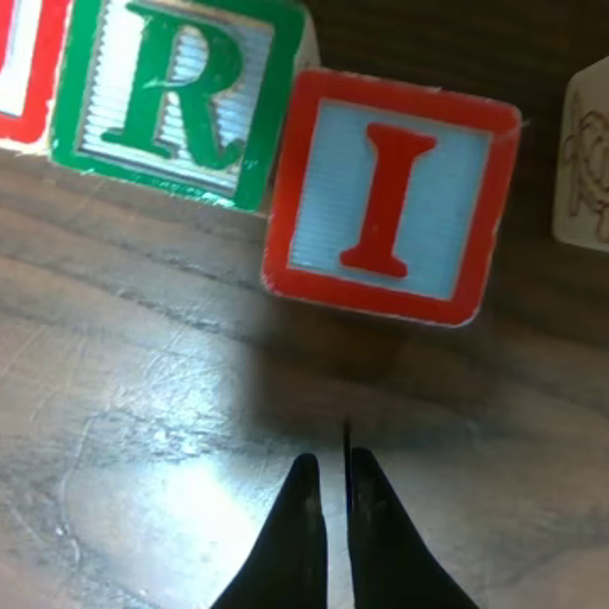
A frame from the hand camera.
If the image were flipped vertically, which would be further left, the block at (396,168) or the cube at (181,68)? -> The cube.
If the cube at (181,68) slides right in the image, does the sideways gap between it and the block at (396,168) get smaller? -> Yes.
